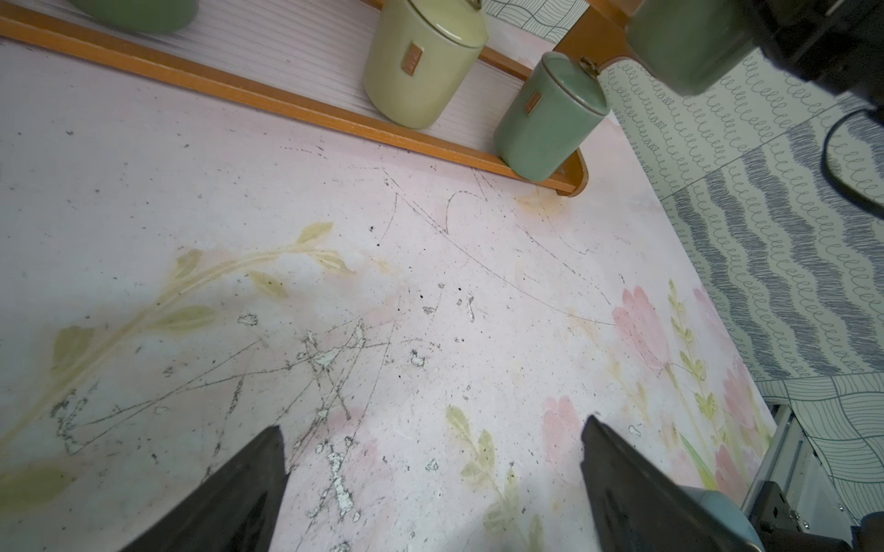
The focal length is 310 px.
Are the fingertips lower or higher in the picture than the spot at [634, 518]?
In the picture, the fingertips appear higher than the spot at [634, 518].
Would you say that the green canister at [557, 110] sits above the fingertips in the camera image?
Yes.
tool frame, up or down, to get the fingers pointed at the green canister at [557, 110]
Move up.
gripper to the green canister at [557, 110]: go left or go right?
I'm going with right.
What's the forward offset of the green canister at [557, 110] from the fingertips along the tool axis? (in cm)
24.0 centimetres from the fingertips.
